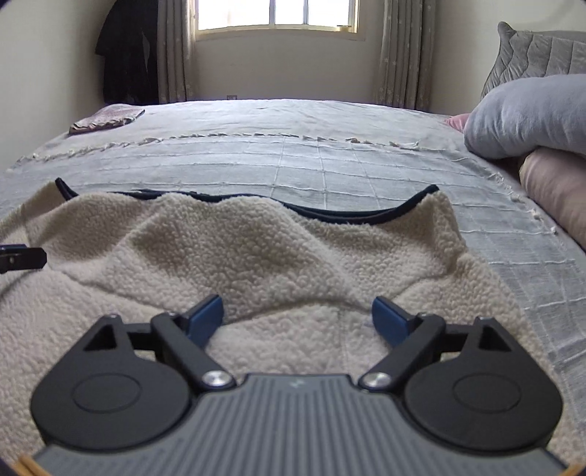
point (176, 40) distance from lens = 1.5 m
point (379, 111) depth estimate = 1.0 m
point (459, 79) range from camera = 1.4 m
more distant of point (293, 123) / point (91, 87) = point (91, 87)
closest between point (476, 98) and point (296, 189) = point (296, 189)
dist point (379, 111) to point (459, 79) = 1.1 m
